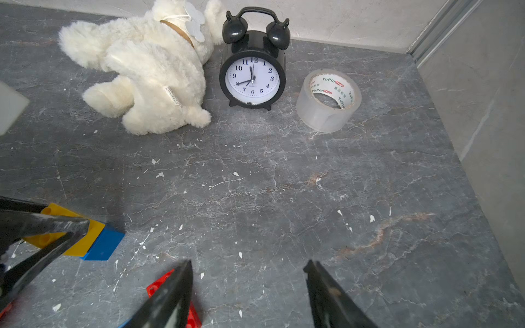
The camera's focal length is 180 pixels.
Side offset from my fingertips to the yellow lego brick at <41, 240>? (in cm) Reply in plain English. 17 centimeters left, more or less.
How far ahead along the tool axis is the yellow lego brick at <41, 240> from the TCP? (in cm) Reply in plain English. About 4 centimeters along the axis.
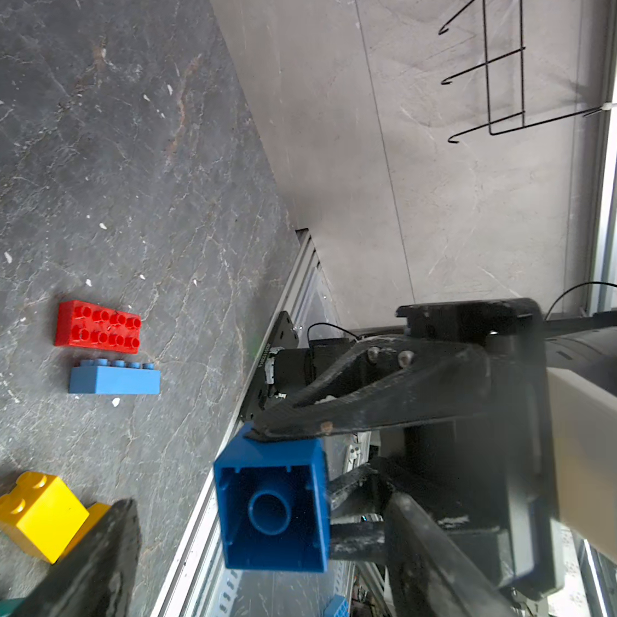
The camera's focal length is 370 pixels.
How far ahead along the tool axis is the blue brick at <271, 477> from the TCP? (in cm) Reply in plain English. About 2 centimeters along the axis.
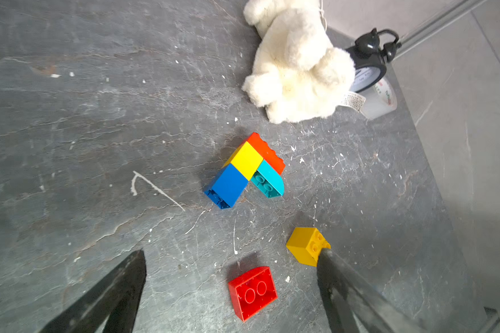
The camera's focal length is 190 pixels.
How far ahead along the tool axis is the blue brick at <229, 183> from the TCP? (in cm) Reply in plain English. About 12 centimeters along the axis.
